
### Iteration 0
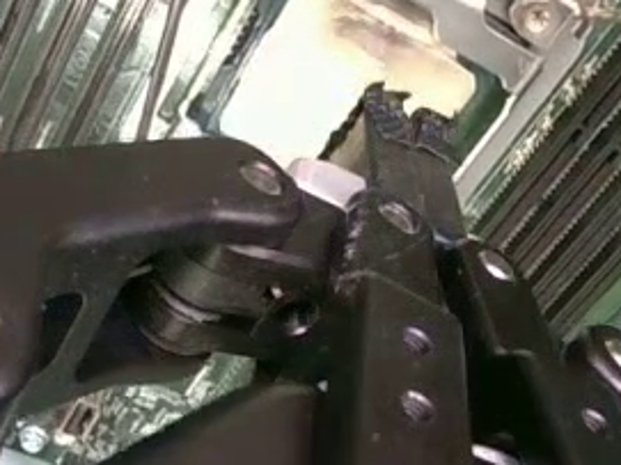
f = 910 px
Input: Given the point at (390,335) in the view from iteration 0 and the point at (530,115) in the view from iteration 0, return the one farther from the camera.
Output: the point at (530,115) in the view from iteration 0

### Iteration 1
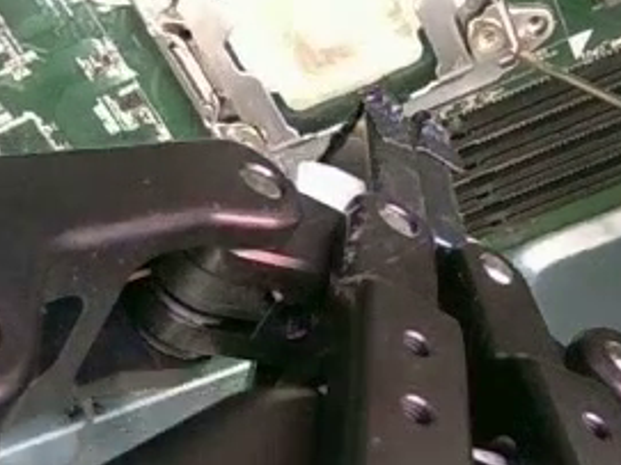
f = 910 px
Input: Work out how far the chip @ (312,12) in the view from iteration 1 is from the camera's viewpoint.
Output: 0.220 meters

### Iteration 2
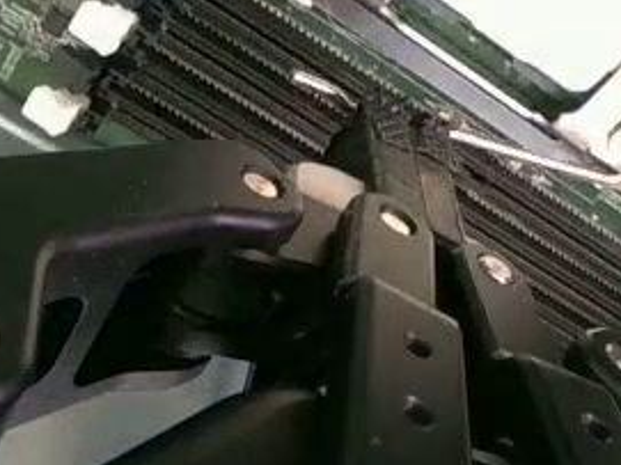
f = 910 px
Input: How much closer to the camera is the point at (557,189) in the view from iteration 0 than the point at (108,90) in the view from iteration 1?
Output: 0.037 meters
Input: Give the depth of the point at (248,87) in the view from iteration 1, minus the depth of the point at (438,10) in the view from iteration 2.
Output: 0.071 meters

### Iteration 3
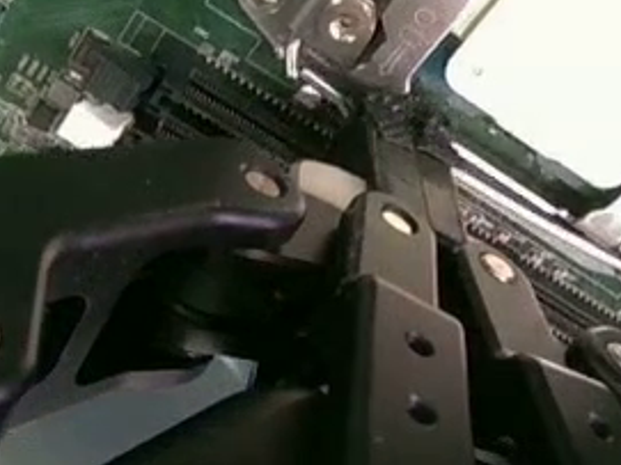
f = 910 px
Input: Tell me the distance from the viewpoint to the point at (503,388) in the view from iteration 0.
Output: 0.101 meters
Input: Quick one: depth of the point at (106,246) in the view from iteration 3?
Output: 0.090 meters
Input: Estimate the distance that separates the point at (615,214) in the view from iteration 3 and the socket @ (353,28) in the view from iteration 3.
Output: 0.056 meters
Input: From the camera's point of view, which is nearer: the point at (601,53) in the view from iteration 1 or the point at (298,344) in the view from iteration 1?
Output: the point at (298,344) in the view from iteration 1
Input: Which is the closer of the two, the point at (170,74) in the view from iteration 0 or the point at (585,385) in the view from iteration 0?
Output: the point at (585,385) in the view from iteration 0
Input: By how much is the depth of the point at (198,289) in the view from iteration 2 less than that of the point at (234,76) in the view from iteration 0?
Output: 0.080 meters
